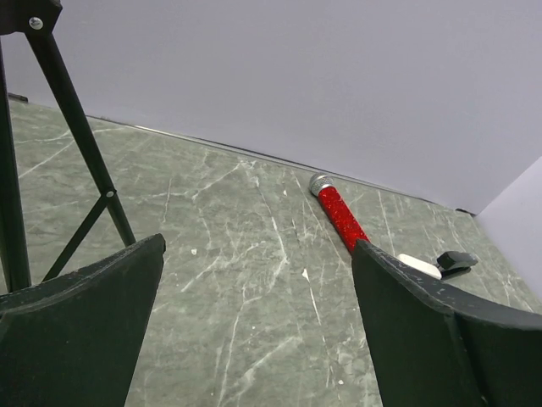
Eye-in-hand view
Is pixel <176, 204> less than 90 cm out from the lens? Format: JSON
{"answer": true}
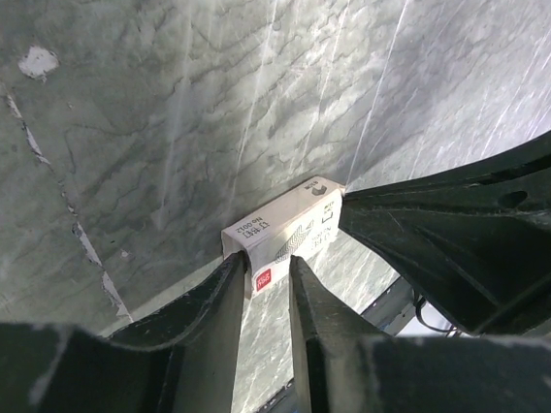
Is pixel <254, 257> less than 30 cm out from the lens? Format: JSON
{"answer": true}
